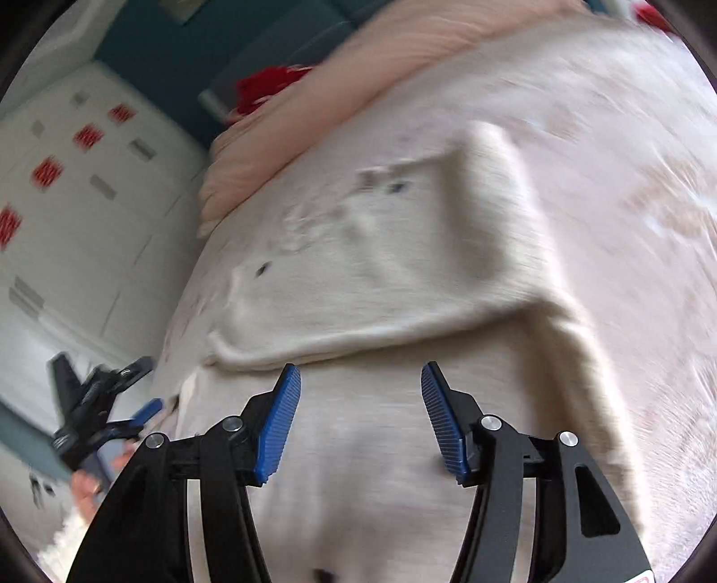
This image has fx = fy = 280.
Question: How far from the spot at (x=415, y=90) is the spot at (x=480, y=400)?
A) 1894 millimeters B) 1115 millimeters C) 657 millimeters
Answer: C) 657 millimeters

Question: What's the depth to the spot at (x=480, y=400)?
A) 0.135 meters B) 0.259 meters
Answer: A) 0.135 meters

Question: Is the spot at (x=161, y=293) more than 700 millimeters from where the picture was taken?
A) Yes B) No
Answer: A) Yes

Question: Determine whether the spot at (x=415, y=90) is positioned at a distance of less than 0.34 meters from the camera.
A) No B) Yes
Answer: A) No

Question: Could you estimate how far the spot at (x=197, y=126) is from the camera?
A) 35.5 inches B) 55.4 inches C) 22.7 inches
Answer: B) 55.4 inches

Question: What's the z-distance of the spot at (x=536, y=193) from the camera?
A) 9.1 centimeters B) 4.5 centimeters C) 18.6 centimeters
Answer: C) 18.6 centimeters

